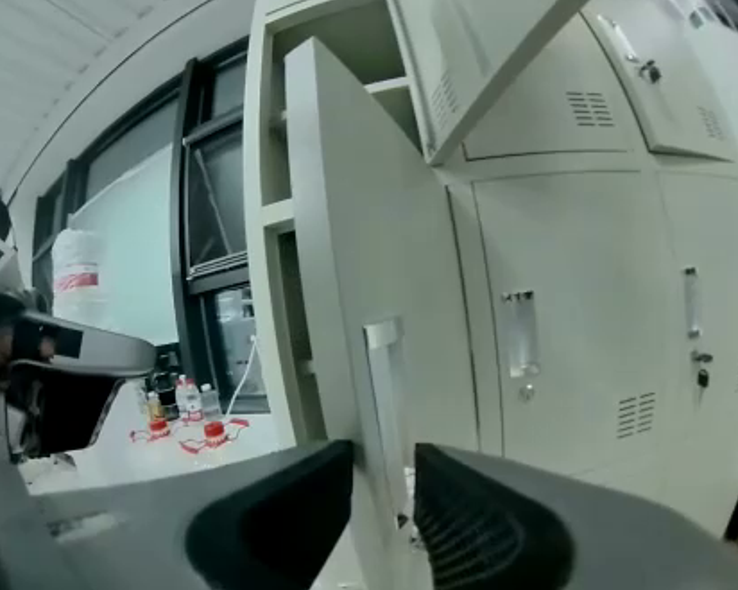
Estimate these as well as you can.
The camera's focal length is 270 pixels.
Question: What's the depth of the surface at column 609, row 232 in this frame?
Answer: 28.0 cm

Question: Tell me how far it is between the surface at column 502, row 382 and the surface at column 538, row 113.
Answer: 37.2 cm

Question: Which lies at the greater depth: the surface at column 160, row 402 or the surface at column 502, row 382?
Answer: The surface at column 160, row 402

